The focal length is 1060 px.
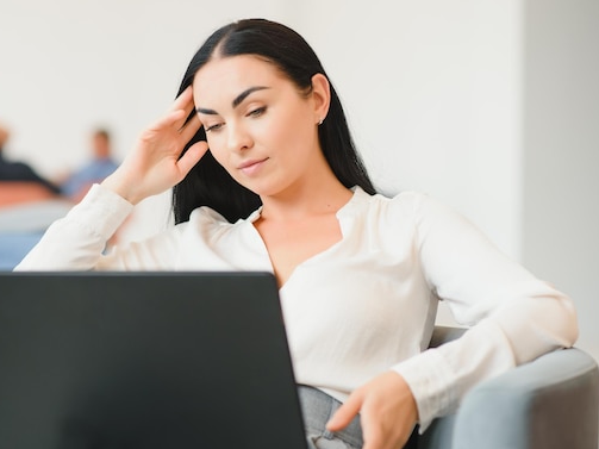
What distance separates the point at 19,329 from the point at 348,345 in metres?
0.55

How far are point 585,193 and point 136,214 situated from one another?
3.29 metres

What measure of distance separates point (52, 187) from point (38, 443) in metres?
6.57

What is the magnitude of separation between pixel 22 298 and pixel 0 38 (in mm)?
6691

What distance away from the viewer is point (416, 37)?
6570mm

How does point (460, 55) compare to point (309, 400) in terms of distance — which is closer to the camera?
point (309, 400)

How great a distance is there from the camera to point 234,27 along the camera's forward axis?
6.01 feet

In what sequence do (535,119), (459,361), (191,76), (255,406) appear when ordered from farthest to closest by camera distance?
(535,119) → (191,76) → (459,361) → (255,406)

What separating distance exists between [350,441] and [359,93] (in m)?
5.52

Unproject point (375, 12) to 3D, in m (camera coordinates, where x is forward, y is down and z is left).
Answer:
(6.80, -1.36, -0.49)

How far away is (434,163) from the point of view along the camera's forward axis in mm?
6591

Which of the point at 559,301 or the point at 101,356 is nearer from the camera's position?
the point at 101,356

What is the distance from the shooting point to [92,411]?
4.21ft

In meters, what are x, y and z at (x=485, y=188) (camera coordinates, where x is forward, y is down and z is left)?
(6.18, -0.21, -1.08)

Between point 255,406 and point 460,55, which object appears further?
point 460,55

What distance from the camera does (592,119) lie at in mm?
5985

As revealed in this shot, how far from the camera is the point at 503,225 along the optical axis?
19.7 ft

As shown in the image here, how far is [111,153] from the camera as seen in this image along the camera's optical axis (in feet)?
25.6

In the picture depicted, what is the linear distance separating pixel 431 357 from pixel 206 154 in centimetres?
78

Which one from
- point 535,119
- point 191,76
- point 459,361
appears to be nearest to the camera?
point 459,361

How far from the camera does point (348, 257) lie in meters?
1.73

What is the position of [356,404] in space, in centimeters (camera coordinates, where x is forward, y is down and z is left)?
(130, 22, -7)

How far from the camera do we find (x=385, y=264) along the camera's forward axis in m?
1.71
